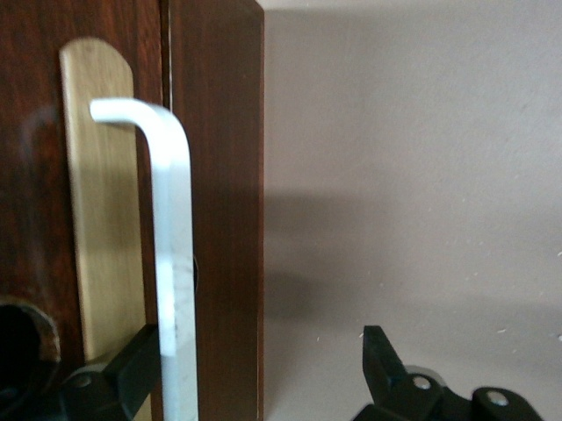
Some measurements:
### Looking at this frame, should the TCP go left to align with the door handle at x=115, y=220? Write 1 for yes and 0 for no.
1

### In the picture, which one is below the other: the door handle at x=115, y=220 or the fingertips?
the fingertips

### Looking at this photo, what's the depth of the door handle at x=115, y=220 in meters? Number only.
0.13

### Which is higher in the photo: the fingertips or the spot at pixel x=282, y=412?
the fingertips

